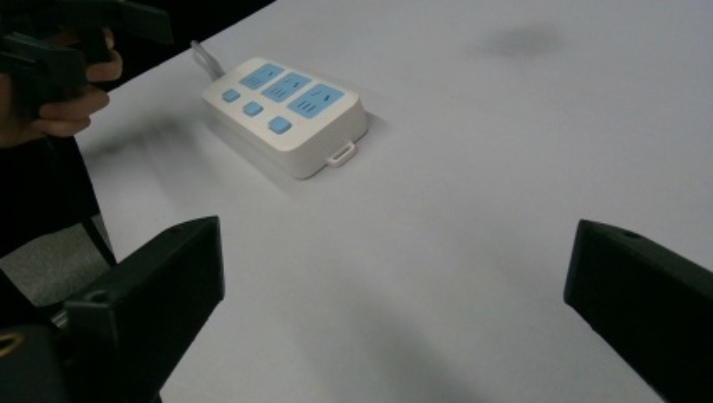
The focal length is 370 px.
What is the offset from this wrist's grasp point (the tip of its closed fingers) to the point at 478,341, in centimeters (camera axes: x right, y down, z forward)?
(4.3, 5.3, 4.1)

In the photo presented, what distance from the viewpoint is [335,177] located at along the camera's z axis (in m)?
0.245

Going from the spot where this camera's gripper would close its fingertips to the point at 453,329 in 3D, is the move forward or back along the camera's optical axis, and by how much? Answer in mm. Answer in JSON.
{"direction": "forward", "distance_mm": 47}

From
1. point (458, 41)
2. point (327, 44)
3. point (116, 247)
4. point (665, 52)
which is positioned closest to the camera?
point (665, 52)

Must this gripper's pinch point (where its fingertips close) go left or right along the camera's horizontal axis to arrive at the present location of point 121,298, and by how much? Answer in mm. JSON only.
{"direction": "left", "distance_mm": 47}

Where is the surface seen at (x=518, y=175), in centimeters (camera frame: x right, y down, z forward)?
(9.0, -1.4, 20.2)

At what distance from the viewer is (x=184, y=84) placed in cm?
42.8

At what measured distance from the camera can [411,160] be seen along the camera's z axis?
9.21 inches

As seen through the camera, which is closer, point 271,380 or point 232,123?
point 271,380

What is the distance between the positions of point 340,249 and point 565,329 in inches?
4.46

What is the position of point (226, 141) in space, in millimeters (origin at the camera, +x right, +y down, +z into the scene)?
(-112, -51, 315)

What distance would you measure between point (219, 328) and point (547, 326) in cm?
15.9

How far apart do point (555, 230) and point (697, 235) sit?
53mm

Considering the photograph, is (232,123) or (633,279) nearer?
(633,279)

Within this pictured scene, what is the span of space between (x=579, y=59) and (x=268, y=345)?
0.878 feet

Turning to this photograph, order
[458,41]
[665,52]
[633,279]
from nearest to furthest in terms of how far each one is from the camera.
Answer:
[633,279], [665,52], [458,41]

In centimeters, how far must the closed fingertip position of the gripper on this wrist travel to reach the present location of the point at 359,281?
8.5

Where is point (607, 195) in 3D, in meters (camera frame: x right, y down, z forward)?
(0.124, -0.003, 0.178)

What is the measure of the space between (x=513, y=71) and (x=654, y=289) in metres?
0.232

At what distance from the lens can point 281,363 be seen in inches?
6.80

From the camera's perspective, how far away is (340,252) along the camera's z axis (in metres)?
0.204

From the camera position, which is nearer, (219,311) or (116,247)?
(219,311)

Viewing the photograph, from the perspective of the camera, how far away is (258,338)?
0.606 ft

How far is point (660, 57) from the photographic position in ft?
0.744

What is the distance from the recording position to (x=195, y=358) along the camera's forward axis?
7.36 inches

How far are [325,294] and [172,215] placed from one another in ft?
0.493

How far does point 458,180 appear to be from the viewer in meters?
0.213
